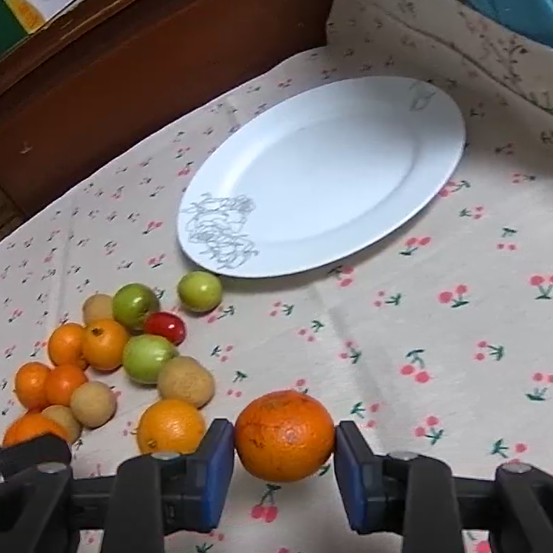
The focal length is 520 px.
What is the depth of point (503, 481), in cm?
8.5
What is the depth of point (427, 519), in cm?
7.4
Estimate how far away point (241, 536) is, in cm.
20.8
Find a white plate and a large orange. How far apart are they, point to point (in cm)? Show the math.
White plate: at (336, 165), depth ≈ 34.2 cm
Large orange: at (282, 434), depth ≈ 13.6 cm
Difference in the image plane ≈ 13.6 cm
Depth difference = 34.2 − 13.6 = 20.6 cm
Total distance = √(difference in the image plane² + depth difference²) = √(13.6² + 20.6²) = 24.7 cm
